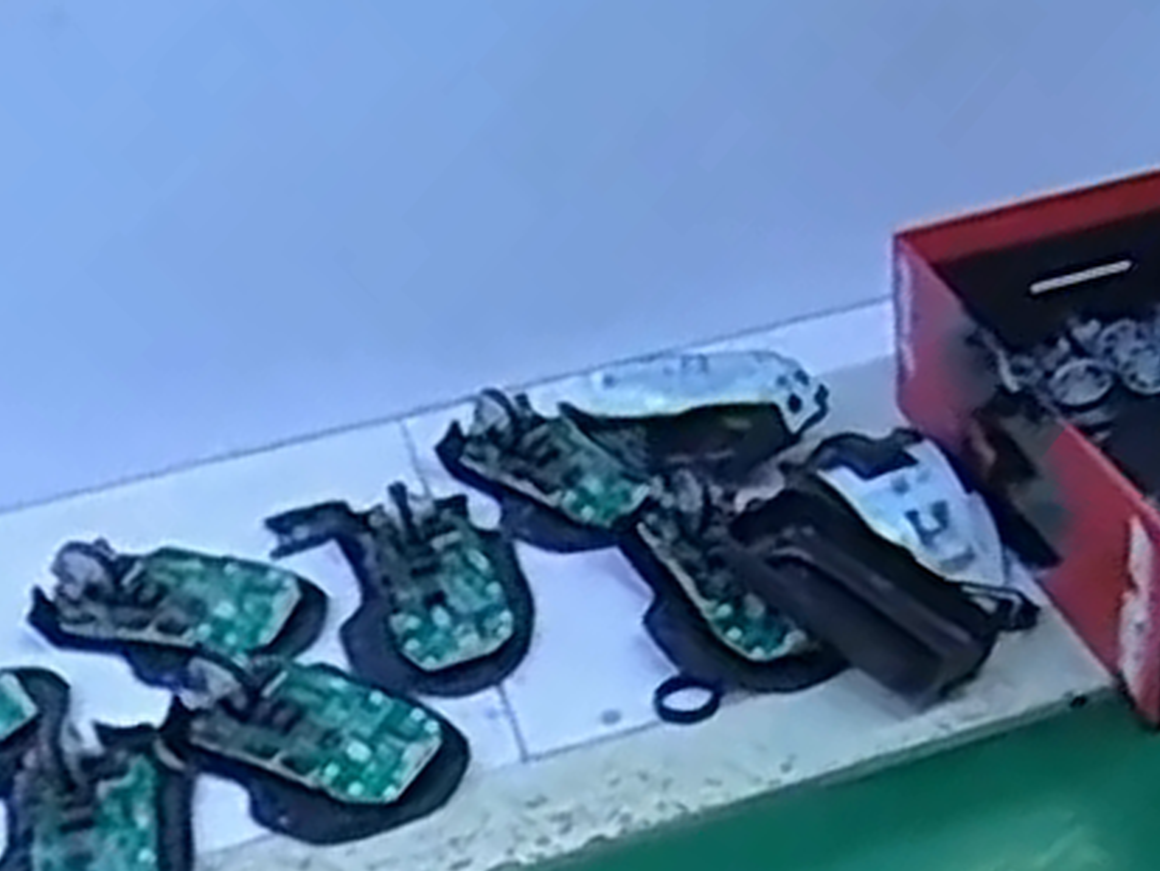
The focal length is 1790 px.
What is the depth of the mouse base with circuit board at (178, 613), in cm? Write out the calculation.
Edge pixels: (31, 592), (318, 636)
Actual size ≈ 11.6 cm
Size in pixels = √((318 - 31)² + (636 - 592)²) = 290 px
Depth = focal length × actual size / size in pixels = 1790 × 11.6 / 290 = 71.6 cm
